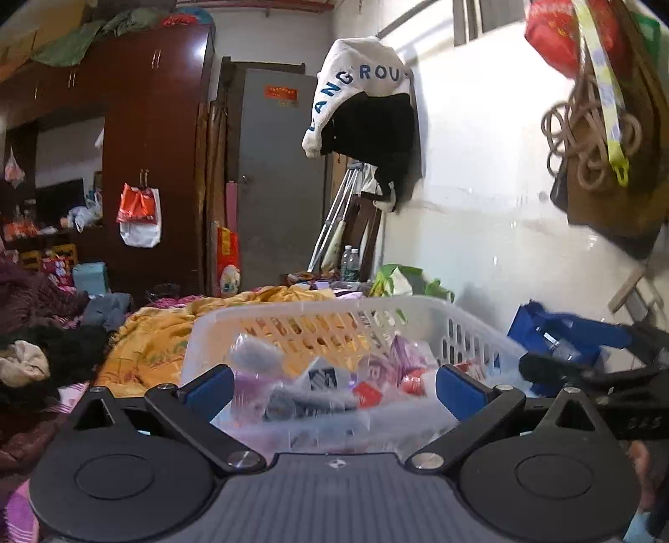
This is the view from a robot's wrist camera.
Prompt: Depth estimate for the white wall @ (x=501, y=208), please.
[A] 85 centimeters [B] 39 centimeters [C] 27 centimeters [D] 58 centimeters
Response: [A]

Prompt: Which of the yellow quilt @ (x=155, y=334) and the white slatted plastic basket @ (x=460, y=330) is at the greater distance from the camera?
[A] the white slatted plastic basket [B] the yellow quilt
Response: [B]

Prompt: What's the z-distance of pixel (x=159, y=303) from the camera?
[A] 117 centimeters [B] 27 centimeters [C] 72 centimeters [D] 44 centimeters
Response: [A]

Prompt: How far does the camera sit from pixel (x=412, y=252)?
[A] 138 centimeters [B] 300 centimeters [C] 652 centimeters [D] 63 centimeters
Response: [A]

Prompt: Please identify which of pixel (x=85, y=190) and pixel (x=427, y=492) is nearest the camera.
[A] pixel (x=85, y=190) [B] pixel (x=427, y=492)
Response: [B]

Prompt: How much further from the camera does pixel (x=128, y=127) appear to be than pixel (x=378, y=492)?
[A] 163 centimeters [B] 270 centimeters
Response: [A]

